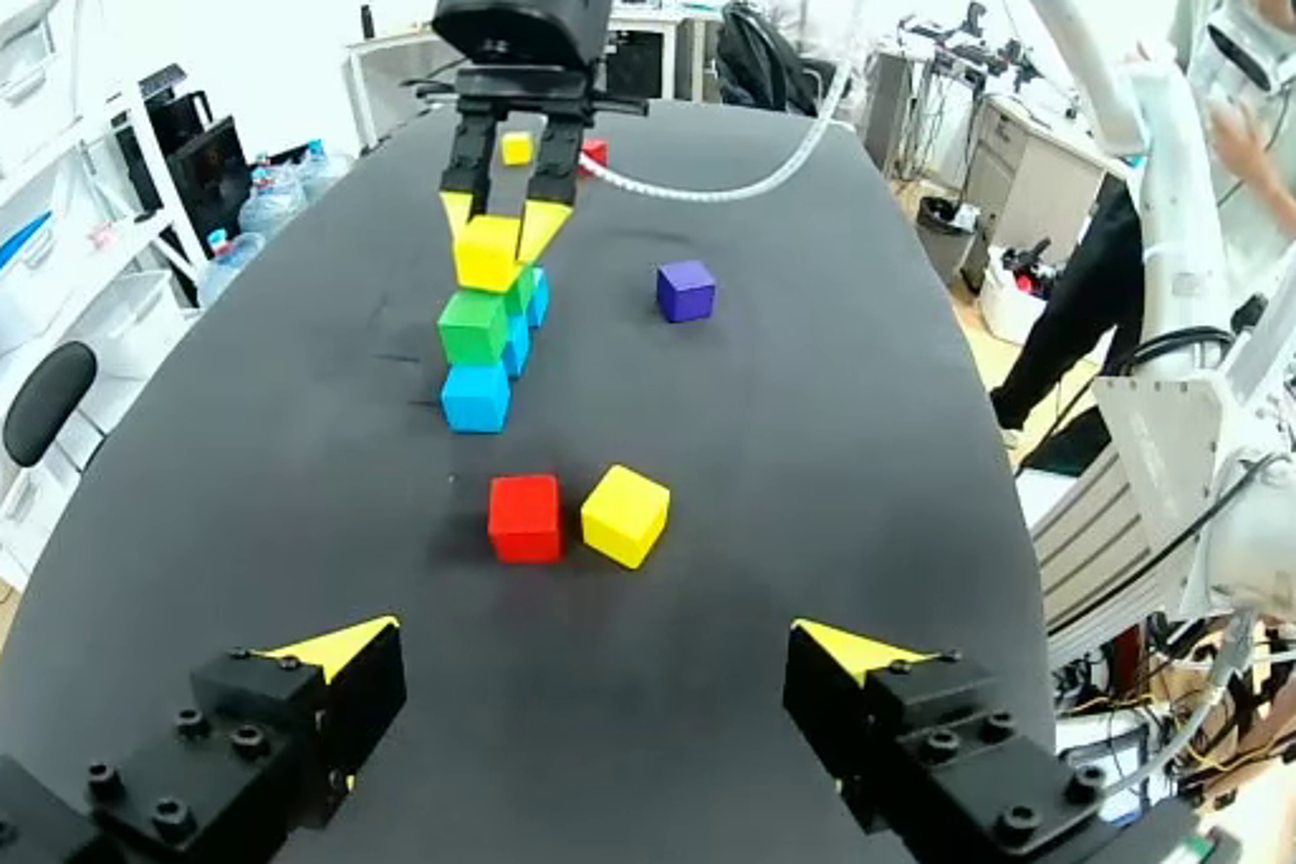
If you're looking at the purple cube at (683, 281) in the image and want to look at the blue cube at (476, 397) next, which way do you shift your gaze, right or left?
Left.
If a card slides sideways across the lens and the blue cube at (476, 397) is still visible after the purple cube at (683, 281) is hidden, which side did the card come from, left or right?
Right.
